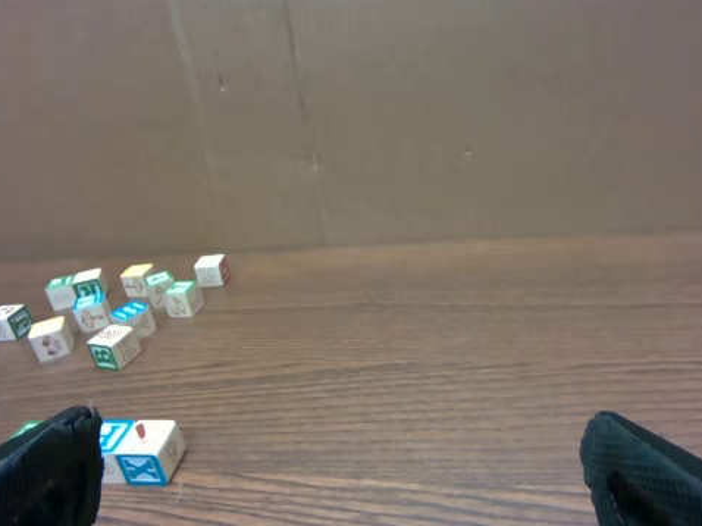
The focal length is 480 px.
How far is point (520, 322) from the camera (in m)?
0.443
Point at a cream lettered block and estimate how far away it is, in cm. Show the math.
Pixel: (9, 321)
Edge pixels: (0, 307), (17, 338)
Apparent size = √((17 - 0)² + (338 - 307)²) = 35 px
Actual size ≈ 3.9 cm
Distance from the camera = focal length · actual size / apparent size = 480 · 3.9 / 35 = 53.5 cm
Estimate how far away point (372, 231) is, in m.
0.643
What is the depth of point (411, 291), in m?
0.520
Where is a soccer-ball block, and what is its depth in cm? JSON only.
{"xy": [185, 297], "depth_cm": 51.7}
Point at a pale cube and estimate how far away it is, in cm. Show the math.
Pixel: (113, 344)
Edge pixels: (93, 358), (136, 337)
Apparent size = √((136 - 93)² + (358 - 337)²) = 48 px
Actual size ≈ 4.3 cm
Distance from the camera = focal length · actual size / apparent size = 480 · 4.3 / 48 = 43.0 cm
